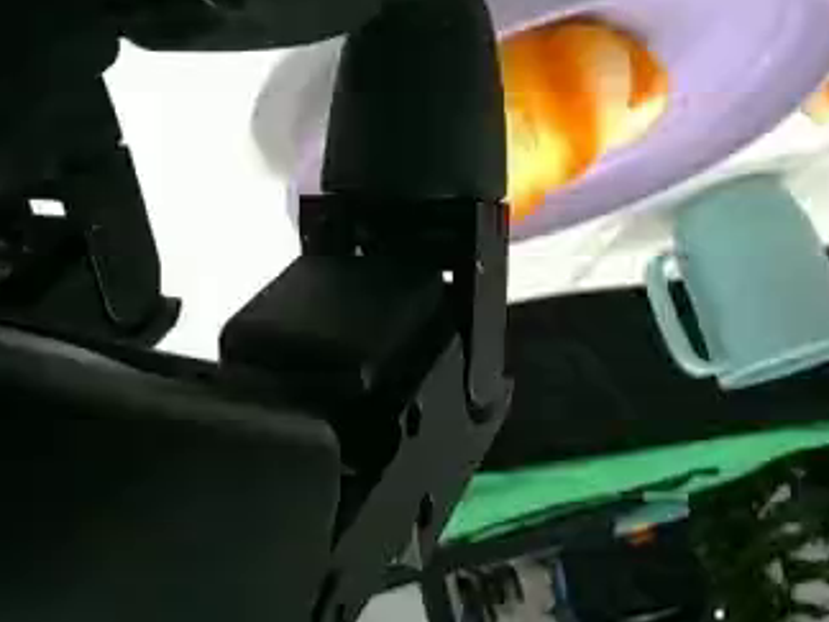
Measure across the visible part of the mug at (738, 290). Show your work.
Real size ≈ 9.4 cm
Endpoints: (662, 329), (824, 248)
Size in pixels = √((824 - 662)² + (329 - 248)²) = 181 px
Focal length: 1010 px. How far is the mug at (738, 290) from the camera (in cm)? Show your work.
Distance = focal length × real size / size in pixels = 1010 × 9.4 / 181 = 52.5 cm
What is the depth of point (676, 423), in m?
0.964
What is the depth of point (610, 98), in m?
0.299
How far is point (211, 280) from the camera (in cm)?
45.7
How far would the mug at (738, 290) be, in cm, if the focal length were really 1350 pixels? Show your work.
Distance = focal length × real size / size in pixels = 1350 × 9.4 / 181 = 70.1 cm
